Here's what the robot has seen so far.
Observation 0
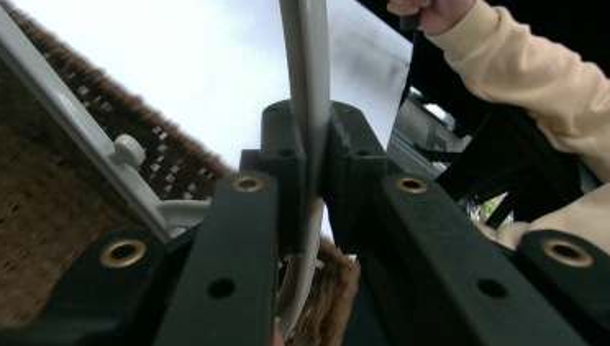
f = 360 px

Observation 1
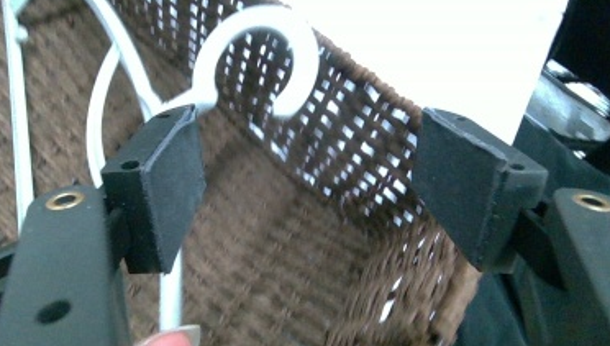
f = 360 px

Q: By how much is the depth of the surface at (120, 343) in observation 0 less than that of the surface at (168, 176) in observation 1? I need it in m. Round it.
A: 0.04 metres
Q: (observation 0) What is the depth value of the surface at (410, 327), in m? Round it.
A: 0.07 metres
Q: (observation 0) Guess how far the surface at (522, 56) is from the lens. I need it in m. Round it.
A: 0.47 metres
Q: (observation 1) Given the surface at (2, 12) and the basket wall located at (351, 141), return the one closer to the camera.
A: The basket wall located at (351, 141)
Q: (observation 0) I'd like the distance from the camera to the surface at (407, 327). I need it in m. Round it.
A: 0.07 metres
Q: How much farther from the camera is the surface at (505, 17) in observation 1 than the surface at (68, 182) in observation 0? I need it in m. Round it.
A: 0.23 metres
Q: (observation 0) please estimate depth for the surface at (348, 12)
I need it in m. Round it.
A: 0.61 metres
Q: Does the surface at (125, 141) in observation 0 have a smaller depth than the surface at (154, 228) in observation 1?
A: No
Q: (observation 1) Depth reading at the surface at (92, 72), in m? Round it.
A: 0.25 metres
